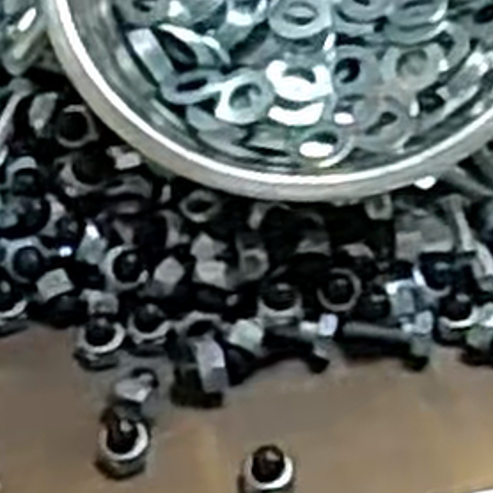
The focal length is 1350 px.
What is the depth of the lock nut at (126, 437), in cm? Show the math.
Edges: (120, 403), (120, 480)
Actual span ~ 2.5 cm
Span in pixels = 480 - 403 = 77 px
Distance from the camera = focal length * actual span / span in pixels = 1350 * 2.5 / 77 = 43.8 cm
